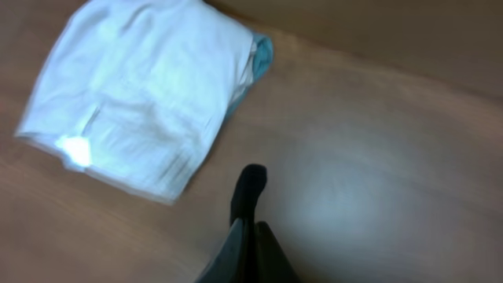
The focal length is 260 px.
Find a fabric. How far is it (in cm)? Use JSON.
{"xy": [156, 63], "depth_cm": 34.8}
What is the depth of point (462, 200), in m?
0.357
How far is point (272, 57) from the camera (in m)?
0.423
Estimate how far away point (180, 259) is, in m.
0.373
